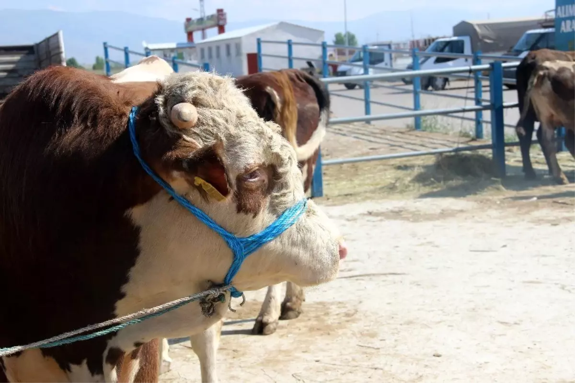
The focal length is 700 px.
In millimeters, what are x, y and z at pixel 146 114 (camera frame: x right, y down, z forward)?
(-403, -219, 1997)

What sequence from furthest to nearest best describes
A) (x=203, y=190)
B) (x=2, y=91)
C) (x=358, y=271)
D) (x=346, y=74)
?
(x=346, y=74), (x=2, y=91), (x=358, y=271), (x=203, y=190)

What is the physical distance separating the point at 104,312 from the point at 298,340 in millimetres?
2355

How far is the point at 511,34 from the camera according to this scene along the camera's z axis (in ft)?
110

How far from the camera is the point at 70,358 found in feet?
7.13

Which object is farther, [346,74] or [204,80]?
[346,74]

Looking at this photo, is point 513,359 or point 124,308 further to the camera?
point 513,359

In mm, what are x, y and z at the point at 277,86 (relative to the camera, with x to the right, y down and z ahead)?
(-70, -715, 4746)

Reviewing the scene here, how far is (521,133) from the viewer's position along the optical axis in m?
9.03

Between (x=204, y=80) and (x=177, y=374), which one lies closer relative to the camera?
(x=204, y=80)

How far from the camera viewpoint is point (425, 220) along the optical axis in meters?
6.93

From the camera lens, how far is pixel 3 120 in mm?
2156

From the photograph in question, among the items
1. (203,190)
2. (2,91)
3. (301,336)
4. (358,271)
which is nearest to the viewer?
(203,190)

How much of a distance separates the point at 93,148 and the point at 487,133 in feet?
35.8

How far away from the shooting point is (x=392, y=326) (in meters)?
4.29

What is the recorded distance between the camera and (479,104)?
11.5 metres

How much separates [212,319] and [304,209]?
0.46 metres

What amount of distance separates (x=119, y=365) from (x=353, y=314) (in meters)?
2.55

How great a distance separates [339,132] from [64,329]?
1186 cm

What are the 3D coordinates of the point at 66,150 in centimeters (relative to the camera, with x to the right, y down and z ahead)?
(-64, -12, 201)

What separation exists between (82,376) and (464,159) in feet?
25.4

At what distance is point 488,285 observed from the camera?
4852mm

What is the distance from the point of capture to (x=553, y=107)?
8.57 metres
